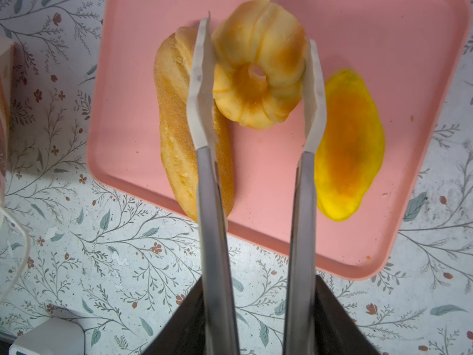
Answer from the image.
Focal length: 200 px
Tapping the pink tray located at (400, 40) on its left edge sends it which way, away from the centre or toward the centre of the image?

away from the centre

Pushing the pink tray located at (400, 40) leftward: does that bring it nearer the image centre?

yes

